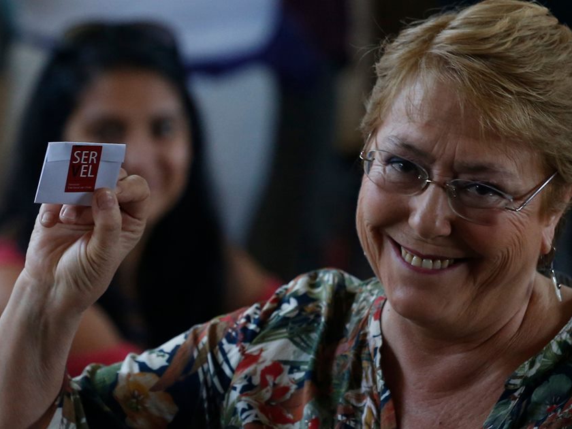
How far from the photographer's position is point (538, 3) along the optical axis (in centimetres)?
292

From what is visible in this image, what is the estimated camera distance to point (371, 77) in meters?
3.11

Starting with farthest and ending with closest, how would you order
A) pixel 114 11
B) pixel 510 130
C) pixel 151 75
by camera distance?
pixel 114 11 > pixel 151 75 > pixel 510 130

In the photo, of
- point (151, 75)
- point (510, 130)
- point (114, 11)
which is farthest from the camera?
point (114, 11)

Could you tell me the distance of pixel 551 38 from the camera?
267 centimetres

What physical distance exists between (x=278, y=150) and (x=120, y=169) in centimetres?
525

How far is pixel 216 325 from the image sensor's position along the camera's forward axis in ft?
10.4

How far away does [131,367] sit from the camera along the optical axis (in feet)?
10.2

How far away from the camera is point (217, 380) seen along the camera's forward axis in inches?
121

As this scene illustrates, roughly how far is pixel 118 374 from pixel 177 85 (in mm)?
3437

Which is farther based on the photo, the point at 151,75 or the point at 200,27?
the point at 200,27

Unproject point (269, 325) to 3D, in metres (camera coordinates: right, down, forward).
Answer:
(-0.03, 0.19, 3.10)

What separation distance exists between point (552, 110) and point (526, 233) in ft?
0.66

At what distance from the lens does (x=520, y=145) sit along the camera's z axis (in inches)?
102

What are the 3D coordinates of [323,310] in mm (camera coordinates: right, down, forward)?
(63, 159, 3086)

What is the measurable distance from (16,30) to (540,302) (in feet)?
17.7

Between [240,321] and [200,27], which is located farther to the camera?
[200,27]

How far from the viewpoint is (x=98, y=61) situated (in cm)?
633

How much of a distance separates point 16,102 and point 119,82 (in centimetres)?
176

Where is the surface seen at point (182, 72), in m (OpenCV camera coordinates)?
(-0.37, -0.51, 6.72)

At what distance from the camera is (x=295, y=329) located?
3068mm

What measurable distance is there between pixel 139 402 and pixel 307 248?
5153 mm

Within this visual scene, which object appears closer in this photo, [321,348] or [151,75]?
[321,348]
